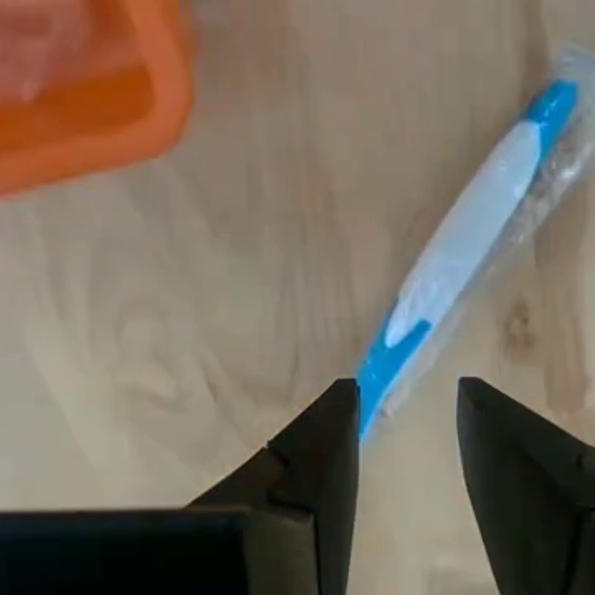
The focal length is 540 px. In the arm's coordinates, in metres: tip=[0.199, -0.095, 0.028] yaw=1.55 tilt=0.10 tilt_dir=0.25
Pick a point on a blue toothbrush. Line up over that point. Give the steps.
Blue toothbrush: at (463, 265)
Going straight down, the gripper lands at: (390, 322)
Gap right in the picture ≈ 0.017 m
Gap up in the picture ≈ 0.016 m
Picture right, in the arm's axes = (cos(yaw), sin(yaw)) = (cos(1.55), sin(1.55)) = (0.021, 1.000)
Picture up, in the arm's axes = (-sin(yaw), cos(yaw)) = (-1.000, 0.021)
Move = gap right × picture right + gap up × picture up = 0.017 × (0.021, 1.000) + 0.016 × (-1.000, 0.021) = (-0.016, 0.017) m
New position = tip + move = (0.199, -0.095) + (-0.016, 0.017) = (0.183, -0.078) m
Length of the move = √((-0.016)² + 0.017²) = 0.023 m
Lined up before the move (within 0.02 m)? 0.023 ≥ 0.02, so no
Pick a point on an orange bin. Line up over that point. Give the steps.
Orange bin: at (2, 93)
Going straight down, the gripper lands at: (390, 322)
Gap right in the picture ≈ -0.086 m
Gap up in the picture ≈ 0.056 m
Picture right, in the arm's axes = (cos(yaw), sin(yaw)) = (cos(1.55), sin(1.55)) = (0.021, 1.000)
Picture up, in the arm's axes = (-sin(yaw), cos(yaw)) = (-1.000, 0.021)
Move = gap right × picture right + gap up × picture up = -0.086 × (0.021, 1.000) + 0.056 × (-1.000, 0.021) = (-0.058, -0.085) m
New position = tip + move = (0.199, -0.095) + (-0.058, -0.085) = (0.141, -0.180) m
Length of the move = √((-0.058)² + (-0.085)²) = 0.103 m
Lined up before the move (within 0.02 m)? 0.103 ≥ 0.02, so no
